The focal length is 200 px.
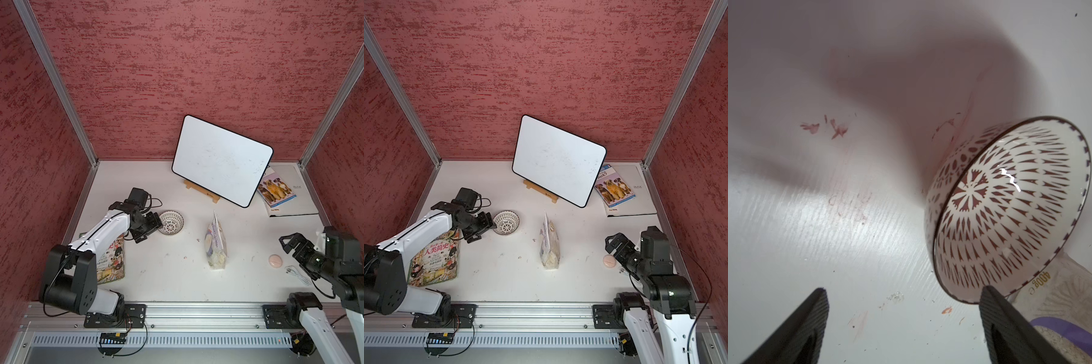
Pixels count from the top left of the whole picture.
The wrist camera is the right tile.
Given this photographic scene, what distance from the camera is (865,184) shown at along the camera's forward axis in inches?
5.54

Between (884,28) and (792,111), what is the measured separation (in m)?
0.067

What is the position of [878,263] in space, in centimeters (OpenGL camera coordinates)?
(-2.6, -6.3, -16.8)

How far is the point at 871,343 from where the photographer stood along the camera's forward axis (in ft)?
0.644

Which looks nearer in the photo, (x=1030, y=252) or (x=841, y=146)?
(x=841, y=146)

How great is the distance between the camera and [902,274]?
18.2 cm

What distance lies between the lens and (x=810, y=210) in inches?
5.22

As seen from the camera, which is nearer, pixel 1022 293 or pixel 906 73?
pixel 906 73

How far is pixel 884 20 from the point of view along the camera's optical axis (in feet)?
0.370

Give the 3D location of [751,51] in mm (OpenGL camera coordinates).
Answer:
(-77, 59, -96)

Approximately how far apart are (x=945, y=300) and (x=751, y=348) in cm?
17.1

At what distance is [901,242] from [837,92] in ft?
0.376

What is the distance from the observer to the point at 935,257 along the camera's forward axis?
0.106 metres

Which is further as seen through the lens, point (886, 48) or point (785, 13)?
point (886, 48)

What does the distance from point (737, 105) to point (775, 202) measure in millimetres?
53

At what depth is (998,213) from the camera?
0.172m

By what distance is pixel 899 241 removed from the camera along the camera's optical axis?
16.9cm
